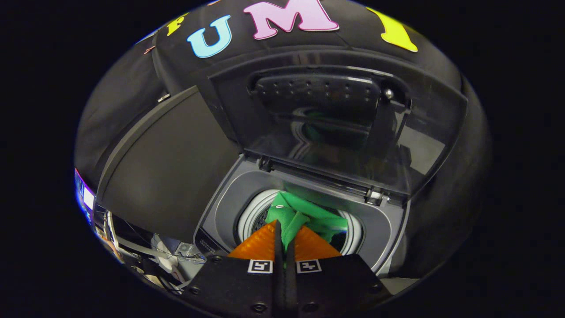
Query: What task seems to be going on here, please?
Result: The gripper seems to be moving a green cloth into or out of a washing machine.
Query: Check the photo: how much farther is the drum seen at (254, 214) than the point at (204, 129)? Roughly is fine.
Result: 4 centimeters.
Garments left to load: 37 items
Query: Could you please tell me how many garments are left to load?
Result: 37 items
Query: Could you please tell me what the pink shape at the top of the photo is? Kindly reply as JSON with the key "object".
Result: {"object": "letter M"}
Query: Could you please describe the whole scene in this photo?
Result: A fisheye view shows a gripper with orange fingers at a grey top-loading machine whose dark lid is open. A piece of green fabric is at the round opening between the fingers. Large colourful letters are on the dark surface at the top, and the surroundings are mostly dark.
